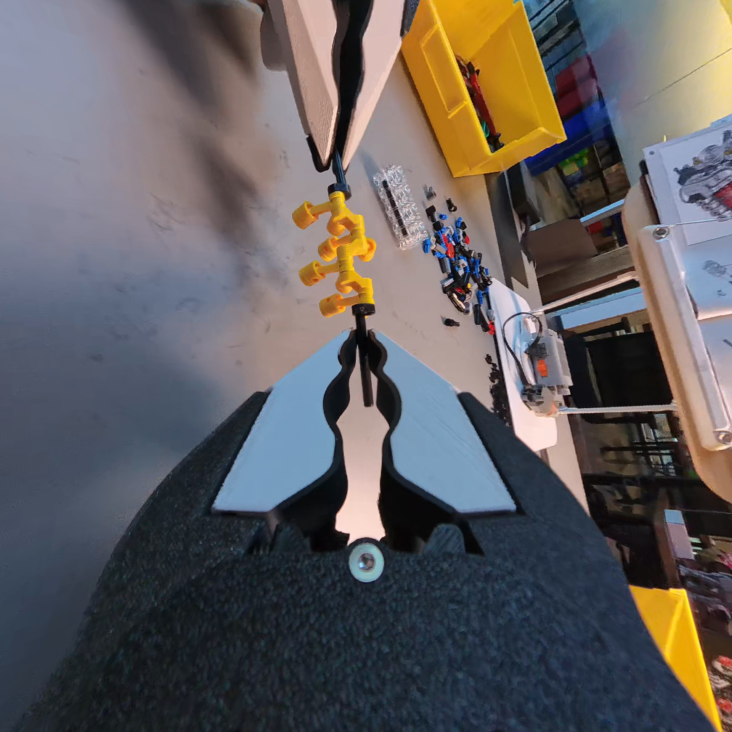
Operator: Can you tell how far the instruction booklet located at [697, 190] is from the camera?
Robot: 28.6cm
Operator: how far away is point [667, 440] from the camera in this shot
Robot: 346.5cm
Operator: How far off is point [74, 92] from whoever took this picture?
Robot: 12.2cm
